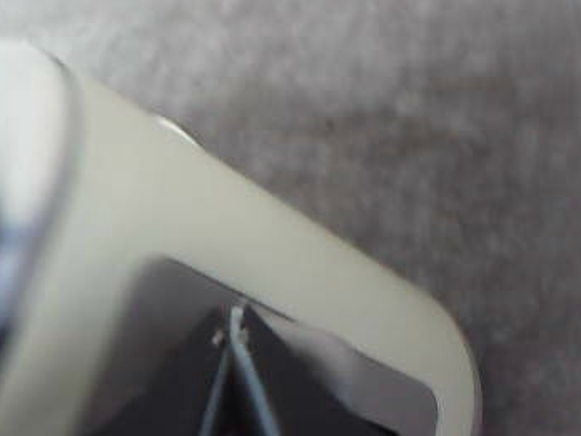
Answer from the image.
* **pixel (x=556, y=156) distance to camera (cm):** 27.0
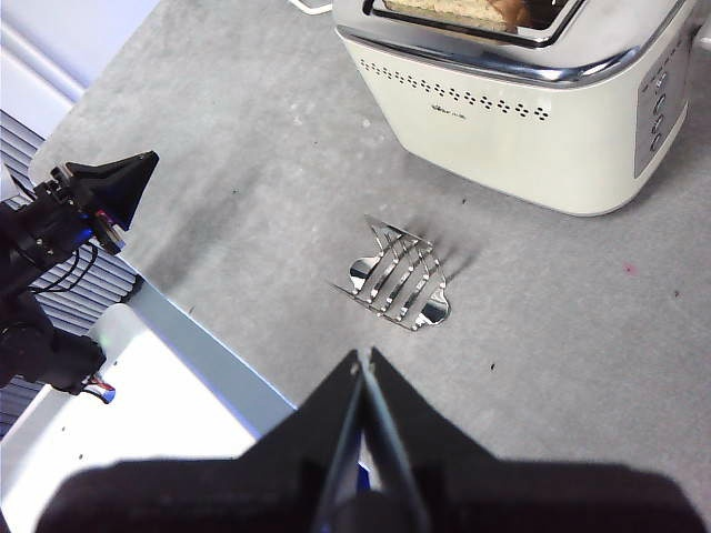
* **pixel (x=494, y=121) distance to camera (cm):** 35.7
